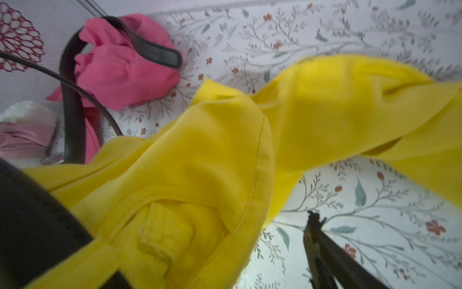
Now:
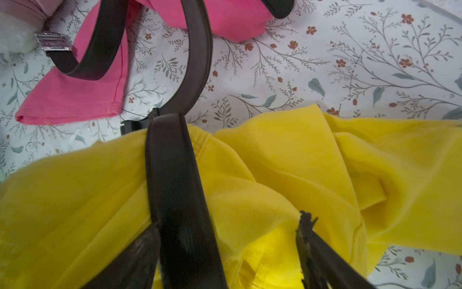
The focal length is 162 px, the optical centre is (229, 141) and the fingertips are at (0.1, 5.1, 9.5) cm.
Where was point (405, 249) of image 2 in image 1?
[331, 182]
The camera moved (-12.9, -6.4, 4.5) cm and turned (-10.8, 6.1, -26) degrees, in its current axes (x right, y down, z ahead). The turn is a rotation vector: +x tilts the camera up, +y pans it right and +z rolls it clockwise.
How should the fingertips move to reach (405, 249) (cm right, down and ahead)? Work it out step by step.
Match in image 1: (331, 182)
Lens distortion: small
With the camera's turn undone = (331, 182) rotated by (10.8, -6.1, 26) degrees = (286, 183)
Shift in x = 286 - 405 = -119 px
Pixels from centre = 286 - 229 = 57 px
Depth = (focal length × move right - pixels from centre × move ahead) / shift = (162 × (-12.9) - 57 × 4.5) / (-119) = (-2089.8 - 256.5) / (-119) = -2346.3 / (-119) = 19.7 cm
Right of the camera ≈ 21.5 cm
Down from the camera ≈ 12.3 cm
Offset = (right, down, depth) - fingertips = (21.5, 12.3, 19.7) - (0.1, 5.1, 9.5) = (21.4, 7.2, 10.2) cm
Would the fingertips close on that exact spot? no
